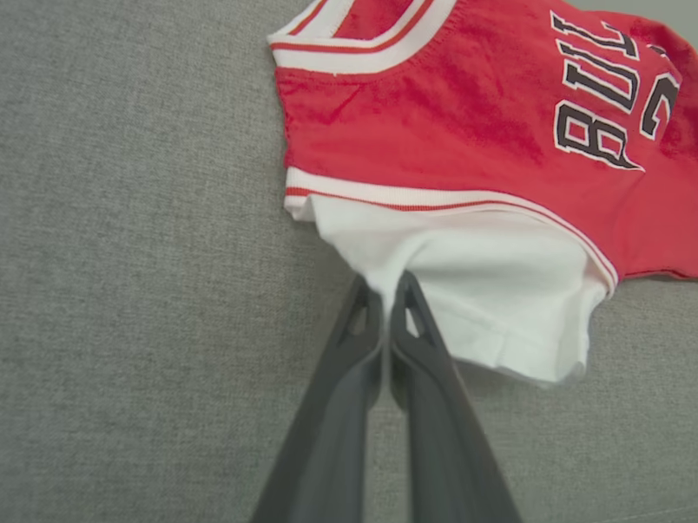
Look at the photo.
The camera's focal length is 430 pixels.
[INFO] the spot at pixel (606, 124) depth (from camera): 23.2 centimetres
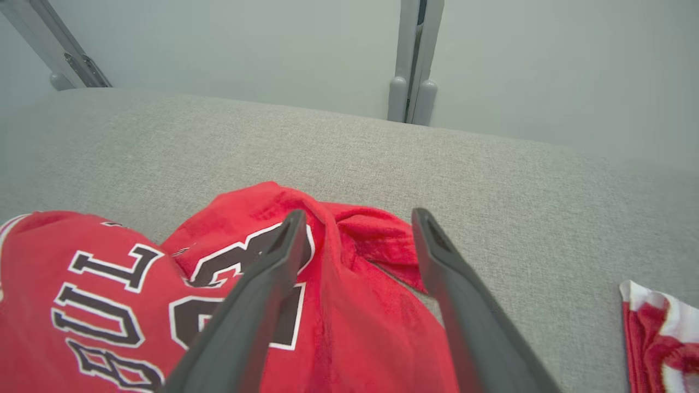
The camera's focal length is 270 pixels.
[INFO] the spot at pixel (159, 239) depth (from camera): 22.6 centimetres
